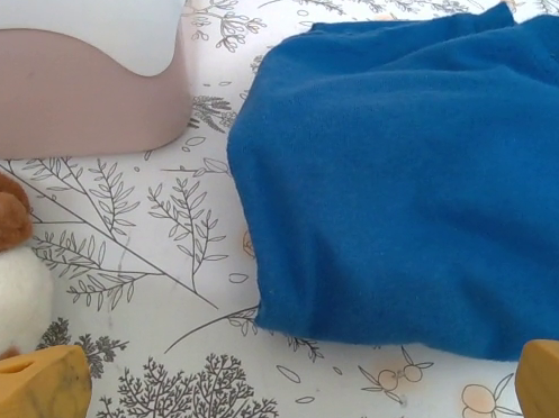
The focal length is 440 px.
Operator: Please determine how far apart the t-shirt near column 456, row 180 and the white tissue box near column 56, row 33 are. (Unit: centimeters) Use a full sentence.
Robot: In the real scene, the t-shirt near column 456, row 180 and the white tissue box near column 56, row 33 are separated by 13.0 cm, point to point.
Operator: Using depth, how far is pixel column 458, row 156 from pixel column 369, row 176? (Unit: centimeters) Use a full sentence.
Robot: As the crow flies, pixel column 458, row 156 to pixel column 369, row 176 is 2.8 cm.
Operator: For the log: distance between pixel column 153, row 18 and pixel column 405, row 384? (Unit: centimeters) Use a full sentence.
Robot: The estimated distance from pixel column 405, row 384 to pixel column 153, row 18 is 14.7 cm.
Operator: How far is the t-shirt near column 456, row 180 from where the picture was taken? (Unit: centimeters) Use a full sentence.
Robot: Looking through the camera, the t-shirt near column 456, row 180 is about 13.1 cm away.
Operator: Please report the distance between the lens and the white tissue box near column 56, row 33. (Unit: centimeters) Use a full sentence.
Robot: The camera depth at the white tissue box near column 56, row 33 is 13.6 cm.
Operator: Is pixel column 405, row 384 at less than 30 cm from the camera?
Robot: yes
Operator: Please compute the straight-line distance between pixel column 399, row 167 and pixel column 272, row 103. (Unit: centimeters) Use a full sentence.
Robot: As the crow flies, pixel column 399, row 167 to pixel column 272, row 103 is 4.5 cm.
Operator: How far does pixel column 153, row 18 lie from the point of view of this shot? (Unit: centimeters) Use a full sentence.
Robot: From where the picture was taken, pixel column 153, row 18 is about 14.4 cm away.
